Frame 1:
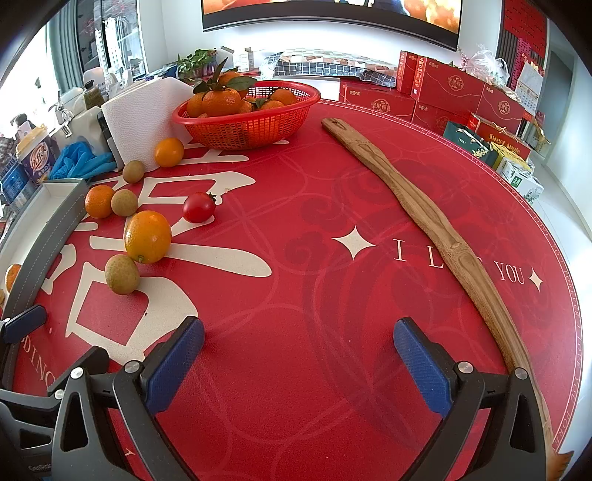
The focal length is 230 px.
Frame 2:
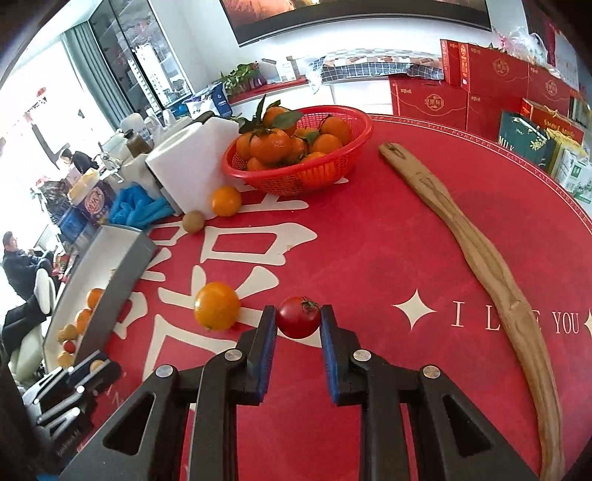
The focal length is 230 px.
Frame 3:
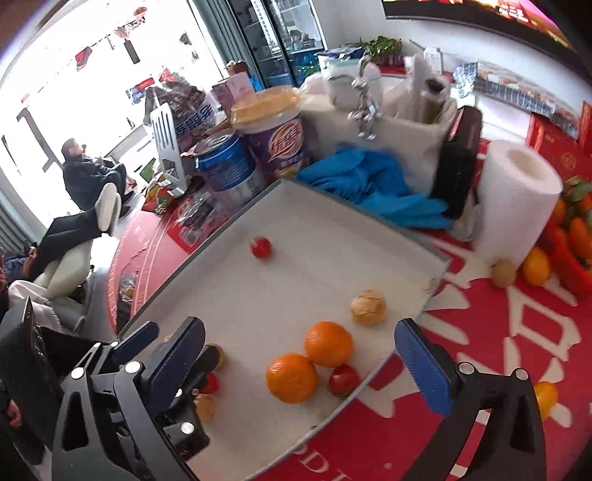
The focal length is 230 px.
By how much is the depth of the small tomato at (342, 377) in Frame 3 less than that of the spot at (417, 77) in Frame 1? 70.8 cm.
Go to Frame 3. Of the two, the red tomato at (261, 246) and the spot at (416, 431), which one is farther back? The red tomato at (261, 246).
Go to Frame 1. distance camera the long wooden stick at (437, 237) 13.9 cm.
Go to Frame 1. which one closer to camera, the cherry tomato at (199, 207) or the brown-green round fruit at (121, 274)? The brown-green round fruit.
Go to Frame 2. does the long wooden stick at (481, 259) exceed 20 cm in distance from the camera No.
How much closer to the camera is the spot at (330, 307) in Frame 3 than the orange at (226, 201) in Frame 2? 3.5 cm.
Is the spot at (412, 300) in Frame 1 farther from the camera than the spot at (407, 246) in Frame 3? No.
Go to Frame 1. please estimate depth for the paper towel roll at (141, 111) 15.6 cm.
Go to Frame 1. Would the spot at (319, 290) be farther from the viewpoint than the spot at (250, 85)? No.
